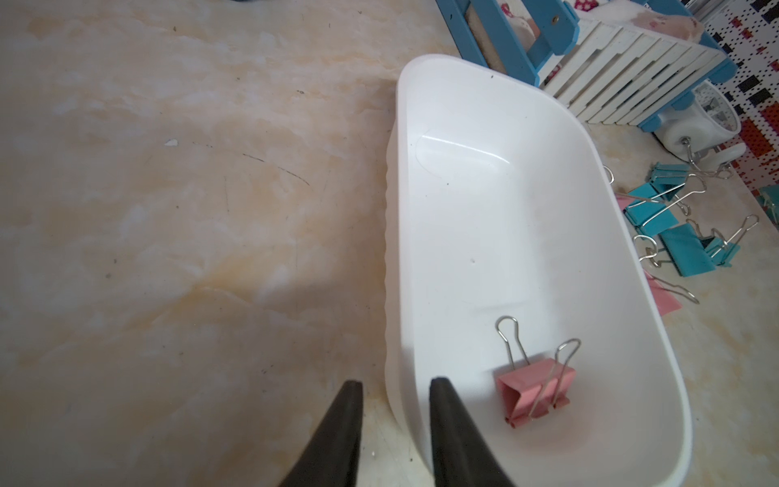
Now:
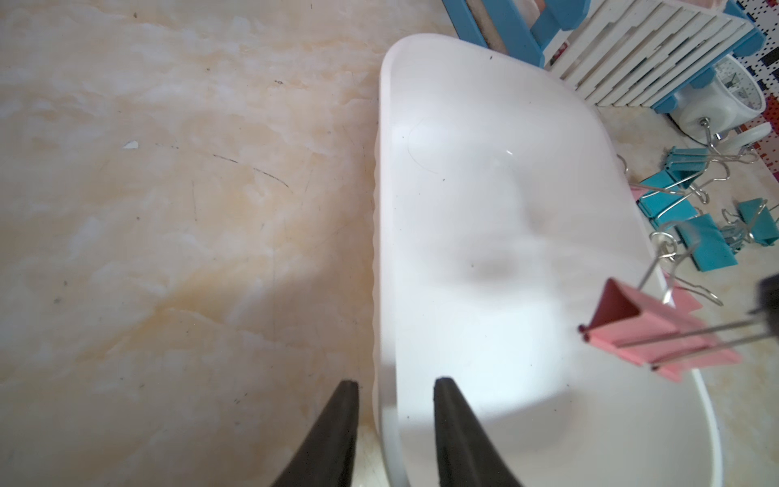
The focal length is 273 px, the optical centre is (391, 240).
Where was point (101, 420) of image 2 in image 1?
[146, 381]
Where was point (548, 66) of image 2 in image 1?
[542, 85]
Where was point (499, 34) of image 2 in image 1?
[498, 56]
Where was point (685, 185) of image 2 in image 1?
[668, 197]
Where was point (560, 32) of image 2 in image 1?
[553, 56]
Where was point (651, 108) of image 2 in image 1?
[638, 127]
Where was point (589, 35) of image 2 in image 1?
[579, 59]
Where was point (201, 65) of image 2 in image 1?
[232, 75]
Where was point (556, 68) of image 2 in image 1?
[550, 88]
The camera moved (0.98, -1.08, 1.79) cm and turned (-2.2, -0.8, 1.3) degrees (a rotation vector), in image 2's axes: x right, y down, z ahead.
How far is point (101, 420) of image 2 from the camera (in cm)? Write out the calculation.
Same point in image 1: (146, 381)
Lens distortion: small, but non-square pixels can throw off triangulation
Depth by eye ≈ 11.4 cm
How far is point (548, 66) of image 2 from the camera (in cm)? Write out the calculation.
Same point in image 1: (542, 85)
Lens distortion: small, but non-square pixels can throw off triangulation
Depth by eye ≈ 25.5 cm
